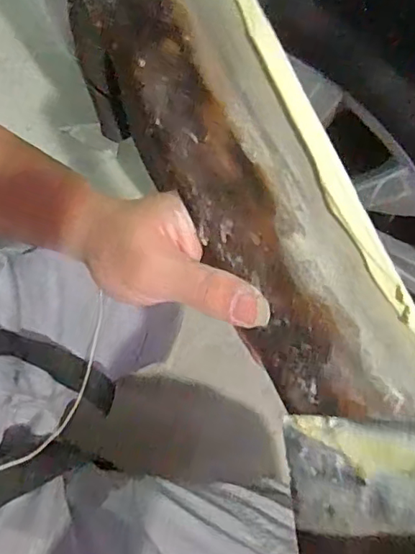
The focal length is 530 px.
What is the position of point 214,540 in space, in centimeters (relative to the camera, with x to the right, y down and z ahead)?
(0.9, 19.0, 46.9)

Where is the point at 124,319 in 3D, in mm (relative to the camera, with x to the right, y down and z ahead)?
(-100, 44, 700)

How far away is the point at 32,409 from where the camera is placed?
548 millimetres

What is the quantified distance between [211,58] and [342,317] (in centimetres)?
13.0

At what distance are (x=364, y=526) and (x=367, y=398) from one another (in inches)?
2.13

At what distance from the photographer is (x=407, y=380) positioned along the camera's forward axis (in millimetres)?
234

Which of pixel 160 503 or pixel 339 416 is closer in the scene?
pixel 339 416

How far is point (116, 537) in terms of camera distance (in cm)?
46.8

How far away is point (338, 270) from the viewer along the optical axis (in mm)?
232

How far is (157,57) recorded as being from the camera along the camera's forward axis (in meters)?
0.241

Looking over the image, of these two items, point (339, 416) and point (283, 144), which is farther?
point (339, 416)

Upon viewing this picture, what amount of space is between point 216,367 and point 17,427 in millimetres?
366

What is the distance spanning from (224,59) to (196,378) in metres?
0.672

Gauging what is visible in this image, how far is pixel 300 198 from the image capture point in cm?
22.7

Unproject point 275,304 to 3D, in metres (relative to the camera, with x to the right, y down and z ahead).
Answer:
(0.033, 0.011, 0.261)

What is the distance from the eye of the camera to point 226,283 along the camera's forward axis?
26.2cm

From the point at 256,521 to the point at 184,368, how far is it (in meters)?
0.377

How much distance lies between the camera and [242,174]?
240 mm

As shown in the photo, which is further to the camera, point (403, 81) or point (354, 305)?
point (403, 81)

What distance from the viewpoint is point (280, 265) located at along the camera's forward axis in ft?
0.818

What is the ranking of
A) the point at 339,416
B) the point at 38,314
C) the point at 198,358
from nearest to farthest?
the point at 339,416 < the point at 38,314 < the point at 198,358

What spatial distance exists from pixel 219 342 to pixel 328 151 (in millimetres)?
658

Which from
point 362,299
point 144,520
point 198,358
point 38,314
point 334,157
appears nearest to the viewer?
point 334,157
